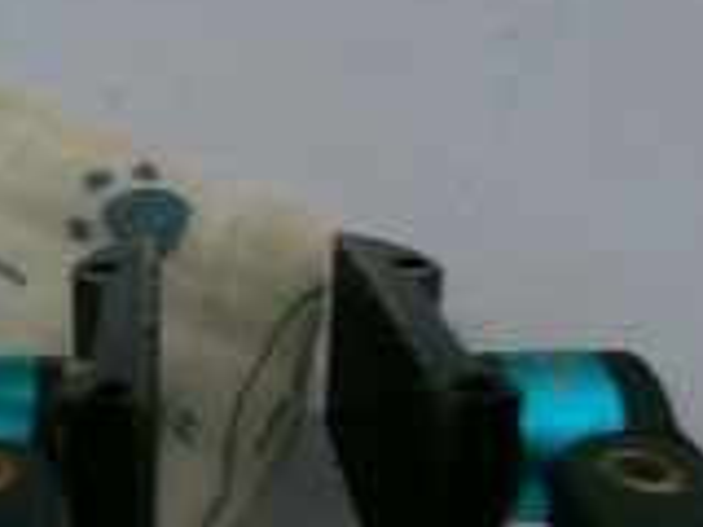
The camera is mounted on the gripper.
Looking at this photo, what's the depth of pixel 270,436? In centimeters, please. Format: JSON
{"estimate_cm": 10.5}

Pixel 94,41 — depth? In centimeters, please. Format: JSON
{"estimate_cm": 13.4}

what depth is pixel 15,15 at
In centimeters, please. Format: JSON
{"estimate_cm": 13.4}

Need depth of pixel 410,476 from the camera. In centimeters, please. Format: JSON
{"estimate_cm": 7.8}

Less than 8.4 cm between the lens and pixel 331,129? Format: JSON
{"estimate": false}

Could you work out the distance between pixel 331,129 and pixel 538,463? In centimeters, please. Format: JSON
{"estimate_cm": 6.5}

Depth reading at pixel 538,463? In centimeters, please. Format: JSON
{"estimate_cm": 7.8}

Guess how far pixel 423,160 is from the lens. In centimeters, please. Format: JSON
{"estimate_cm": 13.1}

